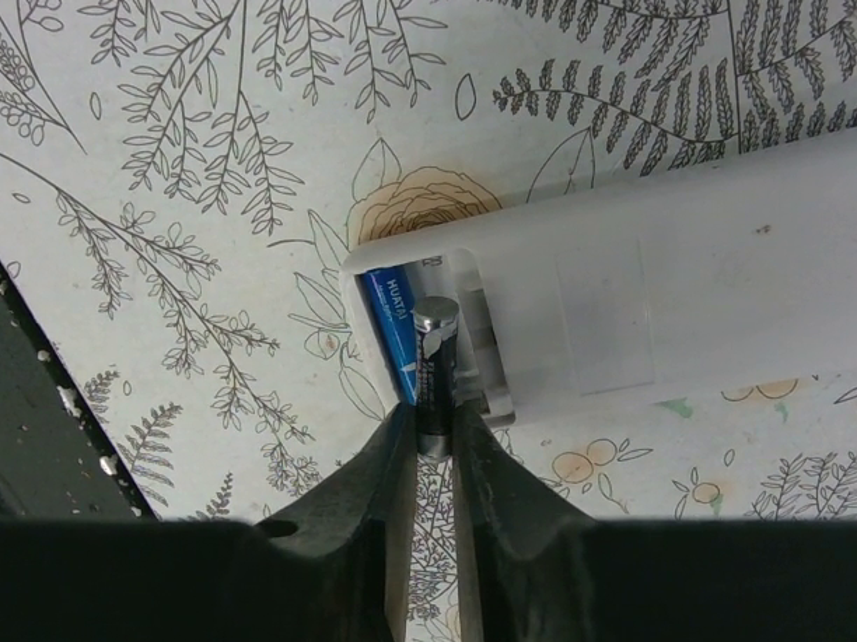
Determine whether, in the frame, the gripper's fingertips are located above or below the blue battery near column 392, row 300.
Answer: Below.
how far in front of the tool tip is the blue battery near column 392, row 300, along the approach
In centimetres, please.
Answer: Roughly 1.7 cm.
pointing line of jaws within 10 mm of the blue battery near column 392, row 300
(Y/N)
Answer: N
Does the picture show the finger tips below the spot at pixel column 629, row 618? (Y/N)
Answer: N.
